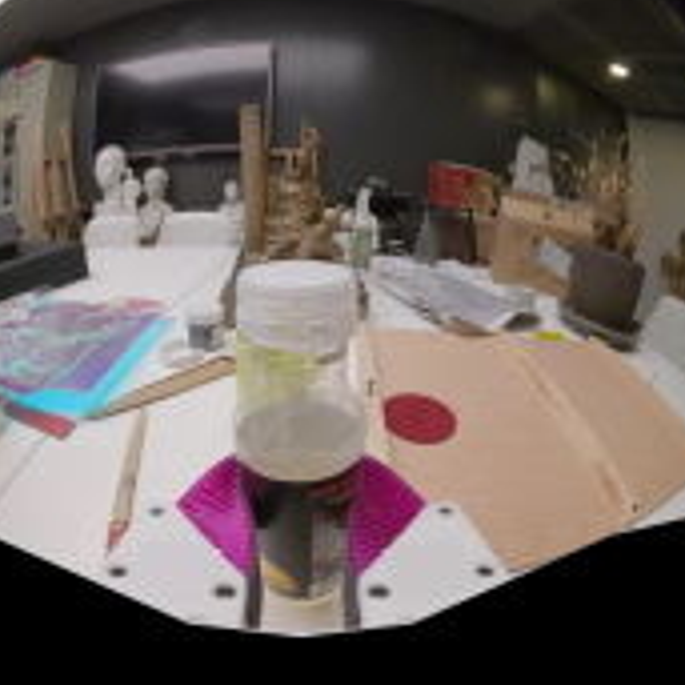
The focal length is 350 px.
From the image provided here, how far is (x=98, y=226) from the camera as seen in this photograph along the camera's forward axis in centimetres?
146.4

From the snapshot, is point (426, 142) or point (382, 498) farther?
point (426, 142)

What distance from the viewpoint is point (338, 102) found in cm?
214.8

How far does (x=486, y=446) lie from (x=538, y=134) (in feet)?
10.579

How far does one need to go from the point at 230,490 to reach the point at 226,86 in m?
2.723

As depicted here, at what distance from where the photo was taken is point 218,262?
96.2 centimetres

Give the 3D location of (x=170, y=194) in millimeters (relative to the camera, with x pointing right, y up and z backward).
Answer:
(-1315, 1143, -2297)

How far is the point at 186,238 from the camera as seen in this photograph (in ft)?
4.870

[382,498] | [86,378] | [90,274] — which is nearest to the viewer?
[382,498]

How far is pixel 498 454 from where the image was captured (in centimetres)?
33.4

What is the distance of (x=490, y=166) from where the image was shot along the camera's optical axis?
96.14 inches

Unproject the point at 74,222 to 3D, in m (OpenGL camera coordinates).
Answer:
(-2.209, 0.977, -2.140)

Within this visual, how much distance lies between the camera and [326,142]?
2.275 metres

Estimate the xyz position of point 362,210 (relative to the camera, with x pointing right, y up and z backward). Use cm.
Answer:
(5.9, 34.9, -88.5)

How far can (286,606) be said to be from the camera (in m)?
0.181

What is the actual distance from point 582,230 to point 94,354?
3.936 ft

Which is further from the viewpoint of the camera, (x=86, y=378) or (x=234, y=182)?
(x=234, y=182)

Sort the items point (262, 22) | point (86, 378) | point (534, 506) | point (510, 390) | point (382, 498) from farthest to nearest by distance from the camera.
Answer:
1. point (262, 22)
2. point (510, 390)
3. point (86, 378)
4. point (534, 506)
5. point (382, 498)

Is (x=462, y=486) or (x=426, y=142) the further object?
(x=426, y=142)

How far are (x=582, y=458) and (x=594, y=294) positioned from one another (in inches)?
19.71

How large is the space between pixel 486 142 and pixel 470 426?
2.823 meters

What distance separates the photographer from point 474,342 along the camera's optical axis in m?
0.595

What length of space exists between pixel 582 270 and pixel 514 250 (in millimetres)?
319
